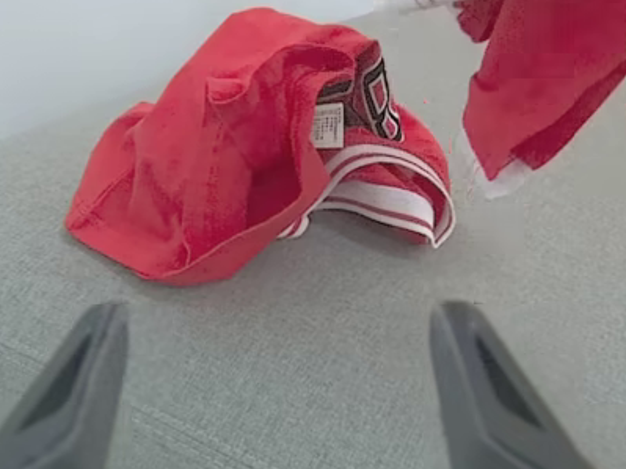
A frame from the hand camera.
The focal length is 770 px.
What is the depth value of the crumpled fabric garment @ (211, 157)? Answer: 389 millimeters
Please compare pixel (168, 8) and pixel (615, 254) and say which is nearer to the camera. Answer: pixel (615, 254)
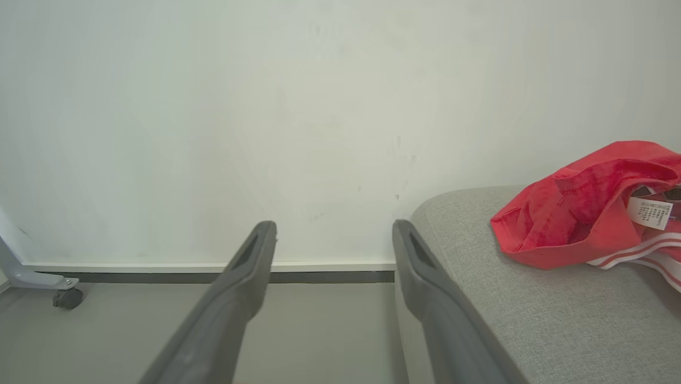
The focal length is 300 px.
What is the depth value of the white care label @ (649, 212)? Answer: 243 millimeters
Please compare pixel (77, 134) and pixel (465, 267) and say which is nearer to the camera. Answer: pixel (465, 267)
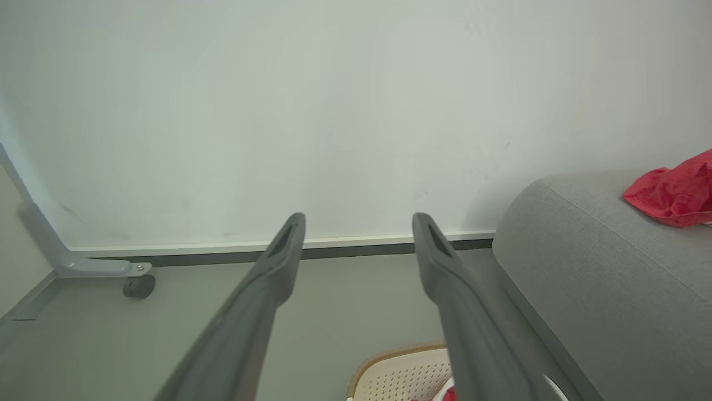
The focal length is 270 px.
What is the depth value of the pale grey metal leg @ (94, 267)? Answer: 578 millimeters
Please compare pixel (102, 218) and pixel (547, 157) and say which is nearer to the camera. Answer: pixel (102, 218)
